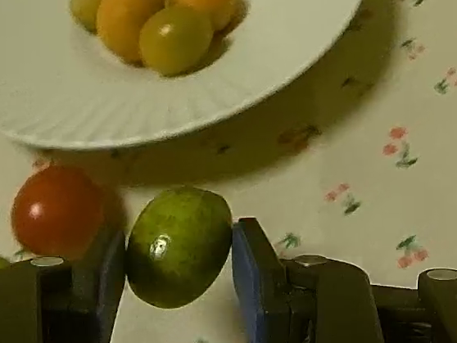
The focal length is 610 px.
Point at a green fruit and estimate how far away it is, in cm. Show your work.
Position in the image: (178, 244)
Edges: (156, 306), (199, 189)
Size in the image = √((199 − 156)² + (306 − 189)²) = 125 px
Actual size ≈ 3.0 cm
Distance from the camera = focal length × actual size ÷ size in the image = 610 × 3.0 ÷ 125 = 14.6 cm
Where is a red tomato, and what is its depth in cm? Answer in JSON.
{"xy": [59, 203], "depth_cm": 22.2}
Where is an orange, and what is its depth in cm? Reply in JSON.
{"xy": [123, 11], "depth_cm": 27.4}
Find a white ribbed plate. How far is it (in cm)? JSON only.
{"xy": [14, 56], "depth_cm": 29.2}
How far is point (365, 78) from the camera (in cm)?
25.9
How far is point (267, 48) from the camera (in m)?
0.253
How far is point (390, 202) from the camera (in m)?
0.218
